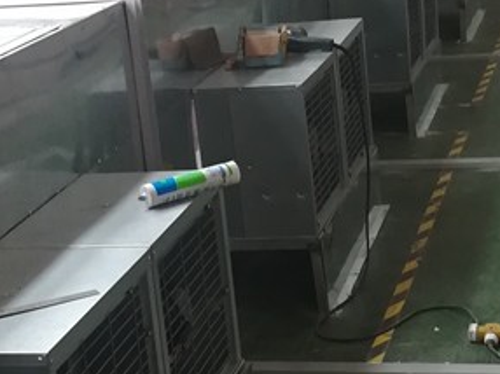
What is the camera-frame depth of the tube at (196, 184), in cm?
303.8
